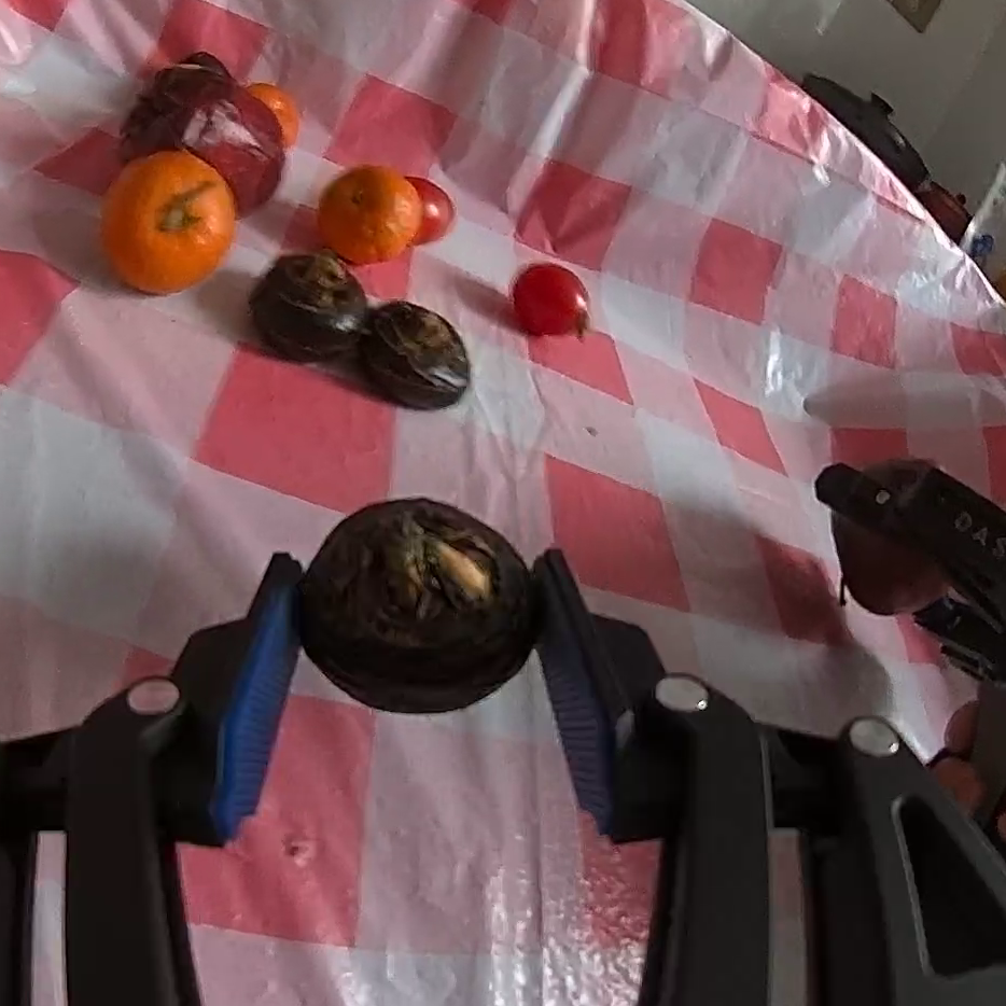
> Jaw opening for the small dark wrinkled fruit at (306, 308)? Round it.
The physical width of the small dark wrinkled fruit at (306, 308) comes out to 4 centimetres.
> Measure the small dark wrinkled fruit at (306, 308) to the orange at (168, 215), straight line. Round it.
Measured point to point, the small dark wrinkled fruit at (306, 308) and the orange at (168, 215) are 5 centimetres apart.
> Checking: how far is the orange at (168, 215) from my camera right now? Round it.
The depth of the orange at (168, 215) is 18 centimetres.
